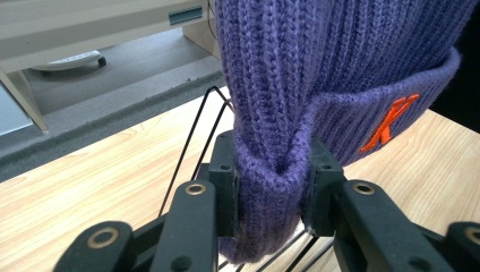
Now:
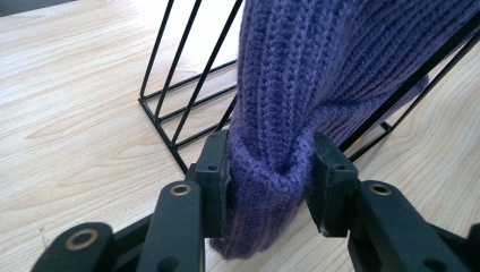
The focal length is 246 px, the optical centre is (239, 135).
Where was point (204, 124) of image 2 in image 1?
hidden
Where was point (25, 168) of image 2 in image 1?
out of view
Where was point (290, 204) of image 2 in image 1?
on the gripper
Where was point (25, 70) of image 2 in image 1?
[77, 202]
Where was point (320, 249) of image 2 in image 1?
out of view
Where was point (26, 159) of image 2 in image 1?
out of view
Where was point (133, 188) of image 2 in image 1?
out of view
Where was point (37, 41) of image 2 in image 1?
[84, 175]
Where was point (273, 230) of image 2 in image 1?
on the gripper
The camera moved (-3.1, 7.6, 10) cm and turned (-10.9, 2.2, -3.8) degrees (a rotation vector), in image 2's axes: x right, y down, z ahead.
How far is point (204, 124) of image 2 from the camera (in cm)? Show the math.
Same point in image 1: hidden, so can't triangulate
Estimated depth: about 22.5 cm
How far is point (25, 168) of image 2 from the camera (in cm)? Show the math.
Same point in image 1: out of view, so can't triangulate
Estimated depth: about 18.5 cm
